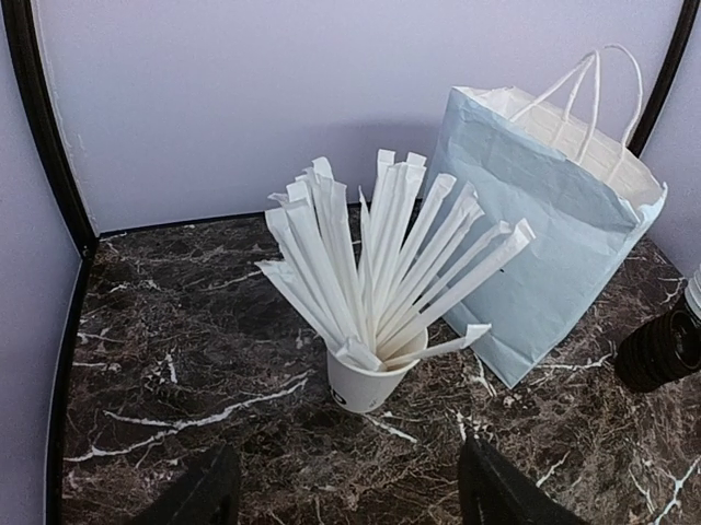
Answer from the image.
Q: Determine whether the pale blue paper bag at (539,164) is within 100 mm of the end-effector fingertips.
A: No.
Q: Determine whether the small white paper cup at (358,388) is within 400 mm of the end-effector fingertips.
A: Yes.
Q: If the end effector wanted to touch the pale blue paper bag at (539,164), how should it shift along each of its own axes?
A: Right: 158 mm, then up: 52 mm, then forward: 218 mm.
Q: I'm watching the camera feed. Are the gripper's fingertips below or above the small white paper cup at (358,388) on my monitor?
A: Below.
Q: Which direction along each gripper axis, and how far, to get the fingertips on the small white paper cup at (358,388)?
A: Right: 11 mm, then down: 134 mm, then forward: 175 mm.
